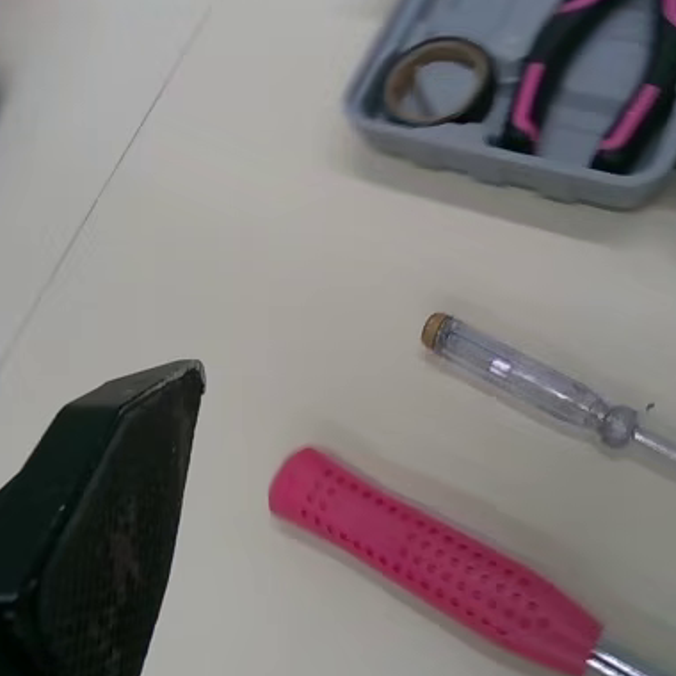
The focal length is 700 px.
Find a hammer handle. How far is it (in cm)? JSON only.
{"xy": [436, 564], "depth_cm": 19.2}
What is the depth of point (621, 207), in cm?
22.3
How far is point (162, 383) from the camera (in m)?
0.085
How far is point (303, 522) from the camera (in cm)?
21.1
